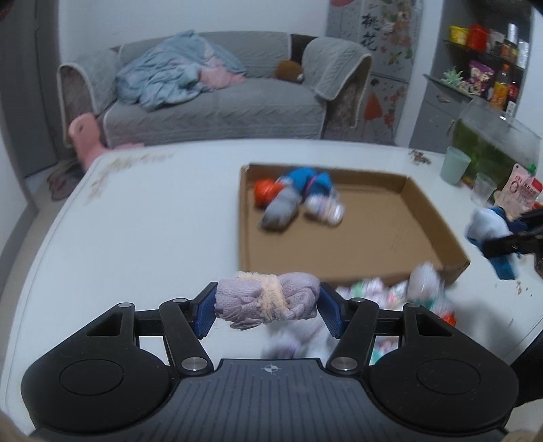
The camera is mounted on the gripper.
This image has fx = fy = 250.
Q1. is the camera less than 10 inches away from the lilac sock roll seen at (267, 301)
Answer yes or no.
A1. Yes

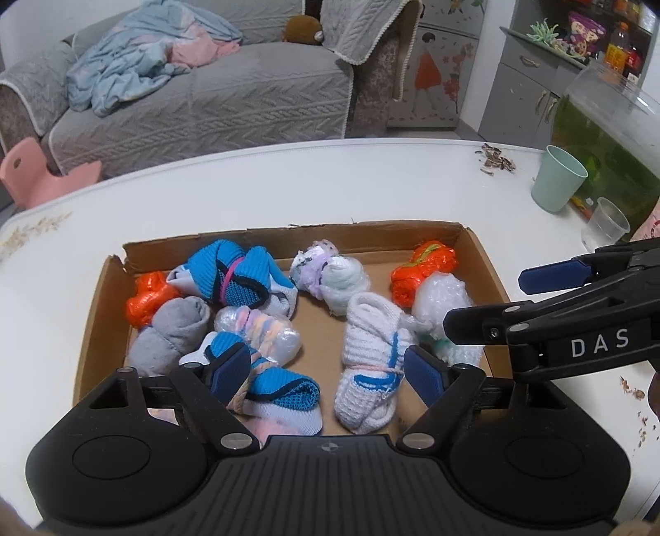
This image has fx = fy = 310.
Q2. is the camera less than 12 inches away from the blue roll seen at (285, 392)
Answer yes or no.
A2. Yes

